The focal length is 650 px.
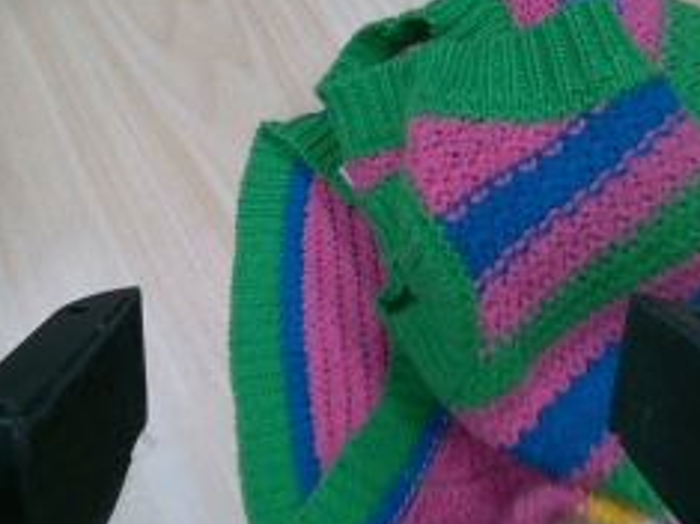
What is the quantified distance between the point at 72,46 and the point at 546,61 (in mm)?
189

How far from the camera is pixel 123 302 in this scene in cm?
8.7

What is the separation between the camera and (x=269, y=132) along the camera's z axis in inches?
8.79

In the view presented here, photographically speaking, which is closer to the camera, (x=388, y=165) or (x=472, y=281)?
(x=472, y=281)

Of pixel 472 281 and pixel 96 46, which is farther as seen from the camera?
pixel 96 46

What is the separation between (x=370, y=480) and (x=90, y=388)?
11.7 centimetres

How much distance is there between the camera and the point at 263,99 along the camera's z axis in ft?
0.771

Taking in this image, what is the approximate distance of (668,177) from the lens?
5.65 inches

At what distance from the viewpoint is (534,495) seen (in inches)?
6.14

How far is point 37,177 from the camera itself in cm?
23.2

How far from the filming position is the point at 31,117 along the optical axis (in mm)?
242

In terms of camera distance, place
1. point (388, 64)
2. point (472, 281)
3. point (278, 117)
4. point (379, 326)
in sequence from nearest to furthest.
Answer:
point (472, 281)
point (388, 64)
point (379, 326)
point (278, 117)

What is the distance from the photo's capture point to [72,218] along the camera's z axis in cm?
22.5

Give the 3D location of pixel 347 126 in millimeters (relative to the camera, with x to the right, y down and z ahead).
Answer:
(-1, -38, 185)

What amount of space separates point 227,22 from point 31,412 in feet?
0.708

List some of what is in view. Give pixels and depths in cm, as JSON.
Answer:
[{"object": "garment", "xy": [519, 245], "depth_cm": 14.0}]

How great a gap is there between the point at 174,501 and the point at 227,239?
0.085 m

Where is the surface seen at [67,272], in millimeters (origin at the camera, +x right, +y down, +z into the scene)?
(-98, 4, 218)
